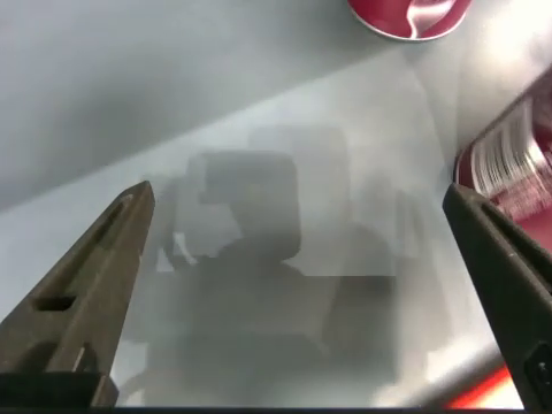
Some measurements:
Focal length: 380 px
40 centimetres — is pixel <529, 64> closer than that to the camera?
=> Yes
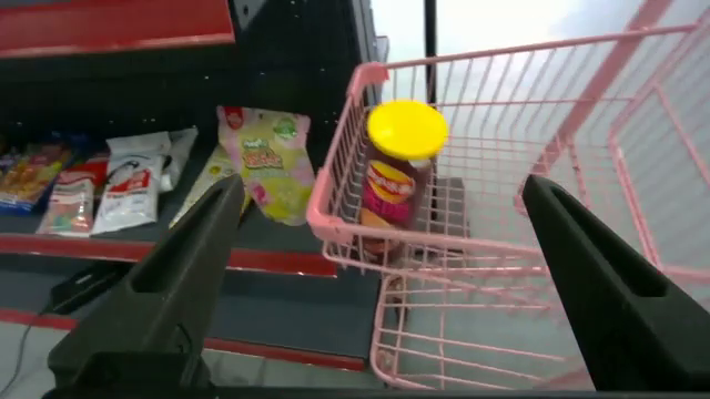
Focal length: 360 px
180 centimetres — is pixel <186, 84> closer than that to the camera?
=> Yes
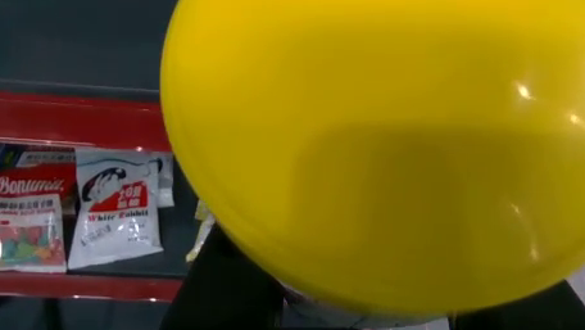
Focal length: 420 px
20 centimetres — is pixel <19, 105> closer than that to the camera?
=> No
